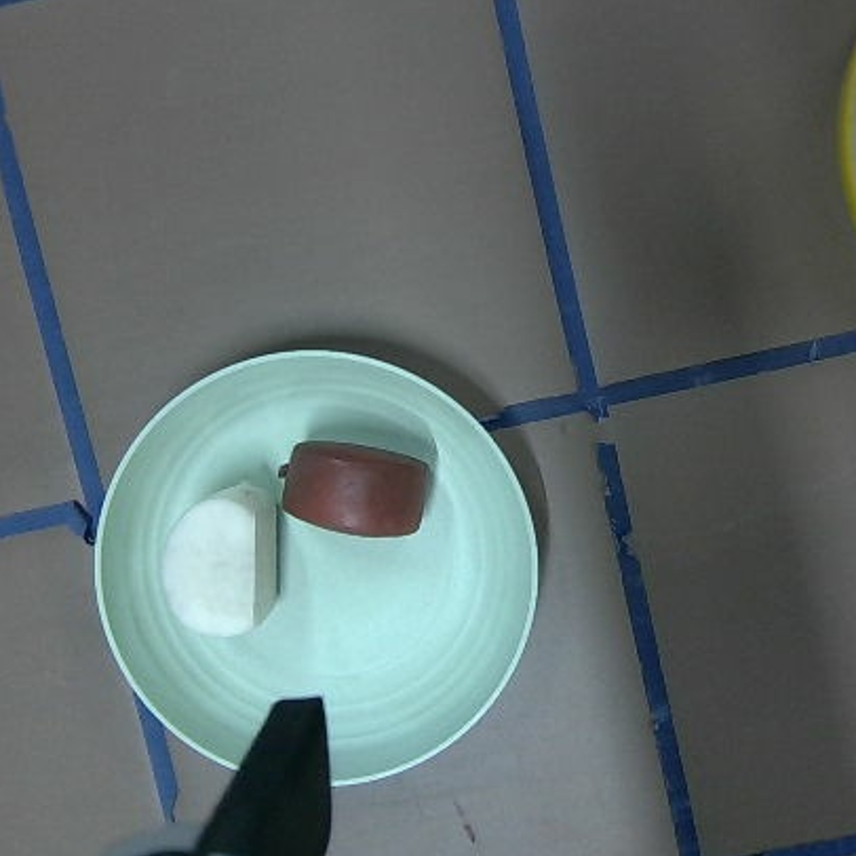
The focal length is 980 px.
Robot, is the green dish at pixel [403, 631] under 70 centimeters from your finger tips?
A. No
B. Yes
B.
